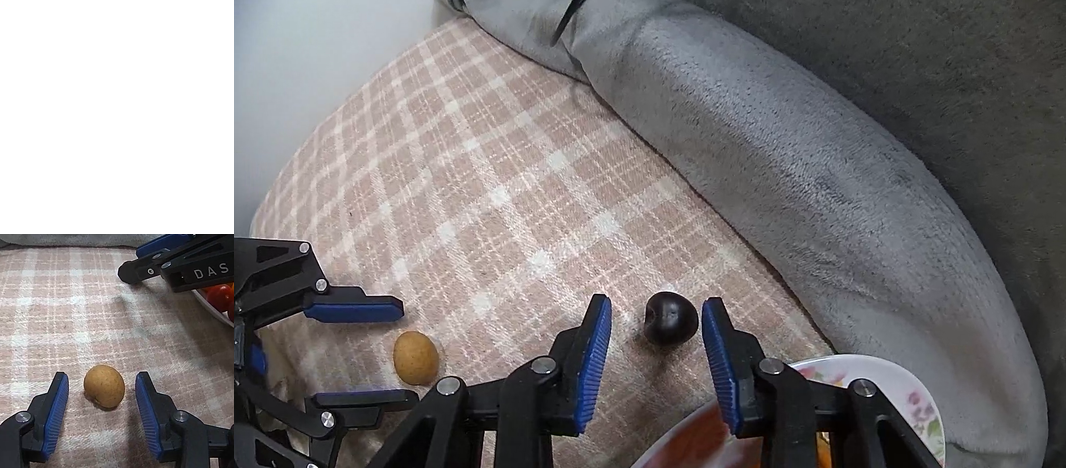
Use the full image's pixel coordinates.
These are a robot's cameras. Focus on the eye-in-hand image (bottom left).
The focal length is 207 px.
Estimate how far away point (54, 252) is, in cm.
22.3
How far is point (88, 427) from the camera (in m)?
0.122
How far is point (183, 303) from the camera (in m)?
0.210
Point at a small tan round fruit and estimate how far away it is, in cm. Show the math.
Position in the image: (105, 391)
Opposite edges: (86, 373), (123, 398)
Span in pixels = √((123 − 86)² + (398 − 373)²) = 45 px
True span ≈ 2.8 cm
Distance = focal length × true span / span in pixels = 207 × 2.8 / 45 = 12.9 cm
